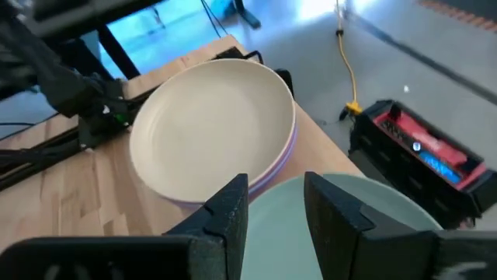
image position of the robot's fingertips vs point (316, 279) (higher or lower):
higher
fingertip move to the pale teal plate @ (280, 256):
right: 14 mm, then down: 123 mm, then forward: 82 mm
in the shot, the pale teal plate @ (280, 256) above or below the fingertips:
below
